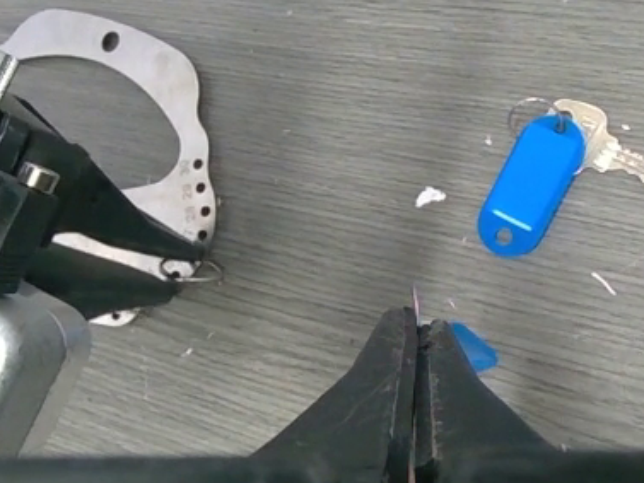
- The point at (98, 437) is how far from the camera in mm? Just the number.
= 287
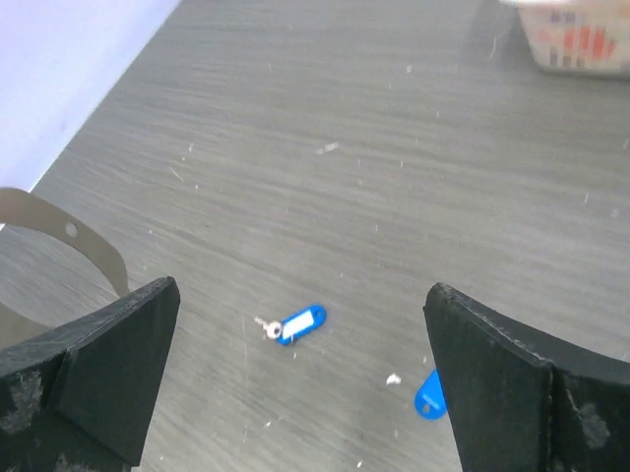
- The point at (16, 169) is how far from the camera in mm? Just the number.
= 669
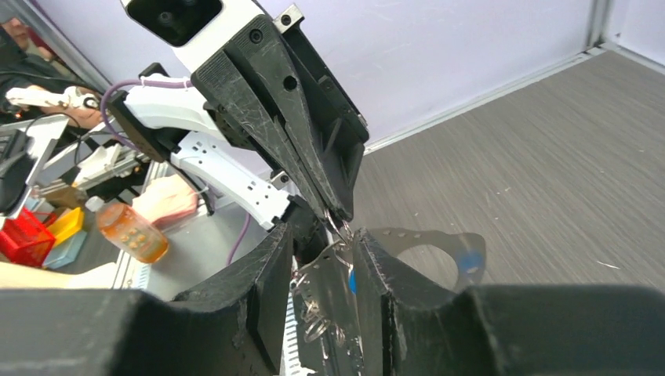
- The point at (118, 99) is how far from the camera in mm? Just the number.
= 445
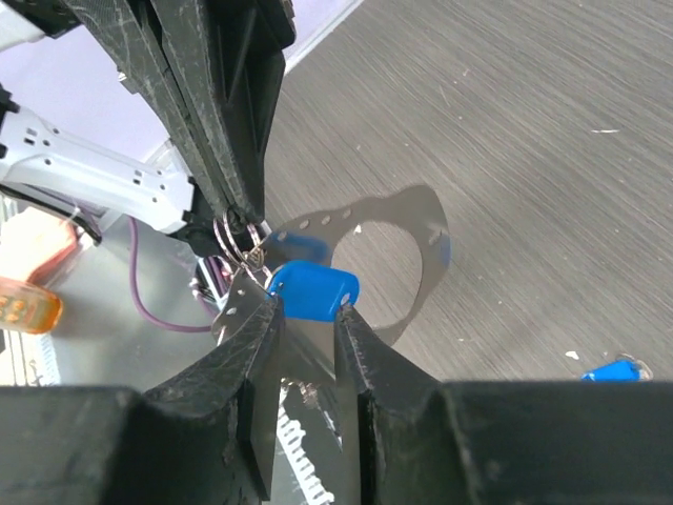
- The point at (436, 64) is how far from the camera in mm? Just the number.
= 623
